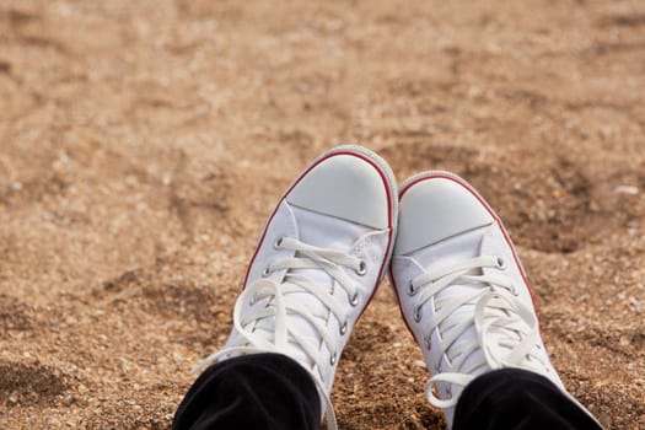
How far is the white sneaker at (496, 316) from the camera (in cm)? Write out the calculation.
Edge pixels: (411, 176), (536, 429)
Real span across the line of sight ≈ 19.9 cm
Apparent span = √((536 − 411)² + (429 − 176)²) = 282 px
Focal length ≈ 1460 px
Depth = focal length × real span ÷ apparent span = 1460 × 19.9 ÷ 282 = 103.0 cm
